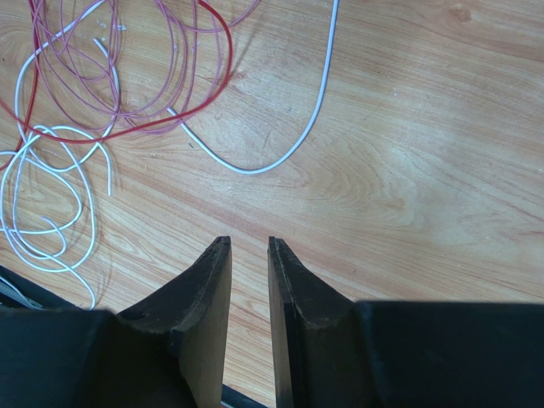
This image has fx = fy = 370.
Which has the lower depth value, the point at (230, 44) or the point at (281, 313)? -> The point at (281, 313) is the nearer one.
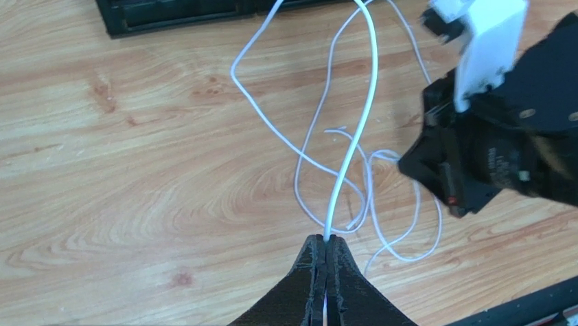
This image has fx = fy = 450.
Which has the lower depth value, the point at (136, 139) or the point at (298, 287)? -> The point at (298, 287) is the nearer one.
